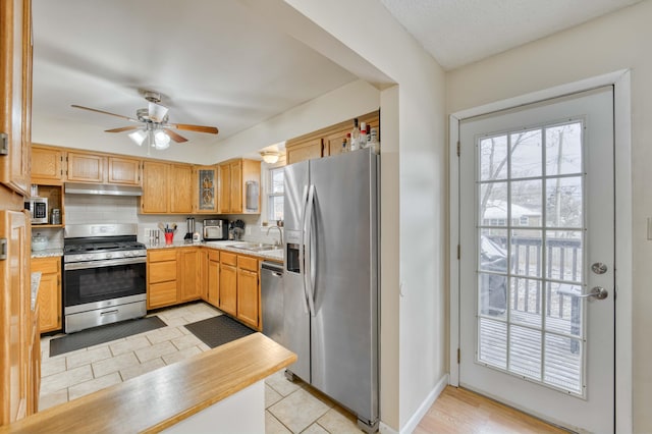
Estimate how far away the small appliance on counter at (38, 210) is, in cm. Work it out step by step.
Opposite edges: (36, 196), (36, 224)
Real size ≈ 32.7 cm
Apparent size = 224 - 196 = 28 px
Focal length ≈ 280 px
Distance = focal length · real size / apparent size = 280 · 32.7 / 28 = 327.0 cm
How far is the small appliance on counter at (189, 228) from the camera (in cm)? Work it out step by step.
Opposite edges: (191, 216), (188, 241)
Real size ≈ 42.0 cm
Apparent size = √((191 - 188)² + (241 - 216)²) = 25 px
Distance = focal length · real size / apparent size = 280 · 42.0 / 25 = 470.4 cm
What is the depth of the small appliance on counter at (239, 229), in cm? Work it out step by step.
Opposite edges: (238, 219), (238, 240)
Real size ≈ 35.2 cm
Apparent size = 240 - 219 = 21 px
Distance = focal length · real size / apparent size = 280 · 35.2 / 21 = 469.3 cm
